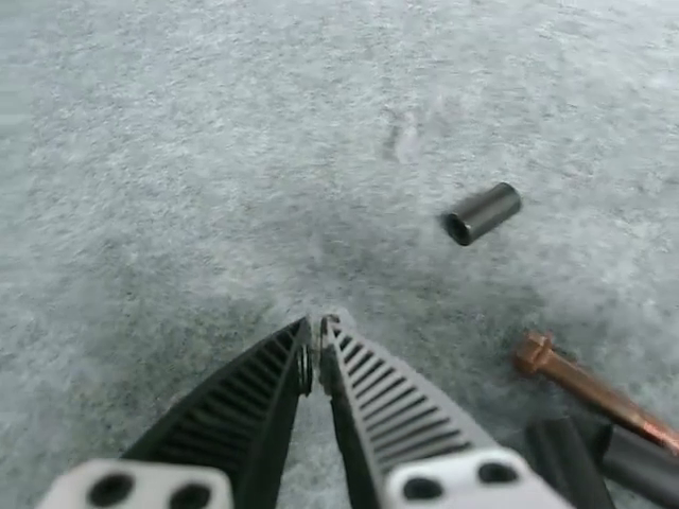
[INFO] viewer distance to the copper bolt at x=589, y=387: 17.9 cm
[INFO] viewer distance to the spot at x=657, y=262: 21.9 cm
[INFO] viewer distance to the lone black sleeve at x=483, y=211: 22.7 cm
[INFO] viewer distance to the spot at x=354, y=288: 22.3 cm
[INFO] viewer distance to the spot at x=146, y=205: 26.8 cm
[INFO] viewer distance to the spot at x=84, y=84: 34.9 cm
